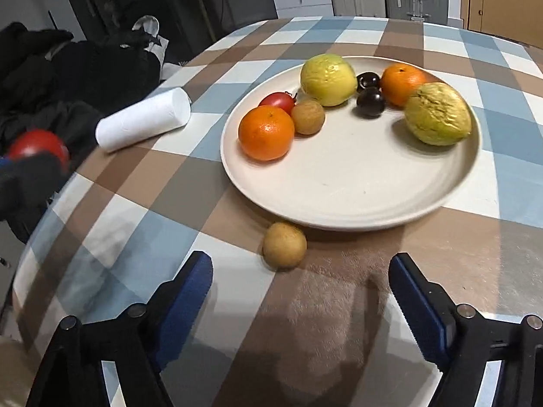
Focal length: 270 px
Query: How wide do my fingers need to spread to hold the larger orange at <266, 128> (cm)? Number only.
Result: 4.1
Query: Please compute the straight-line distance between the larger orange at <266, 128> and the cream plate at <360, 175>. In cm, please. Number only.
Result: 7.3
